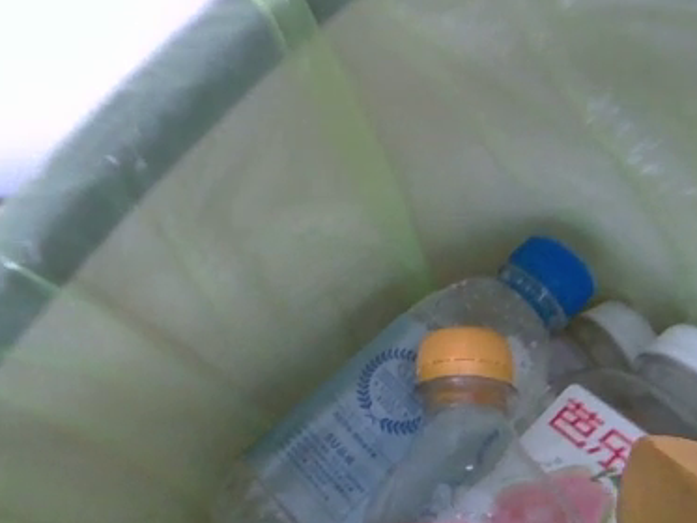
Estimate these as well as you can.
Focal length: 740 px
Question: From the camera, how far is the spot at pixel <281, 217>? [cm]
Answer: 24.2 centimeters.

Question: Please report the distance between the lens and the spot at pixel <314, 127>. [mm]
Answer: 227 millimeters.

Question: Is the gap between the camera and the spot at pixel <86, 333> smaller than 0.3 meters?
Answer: Yes.

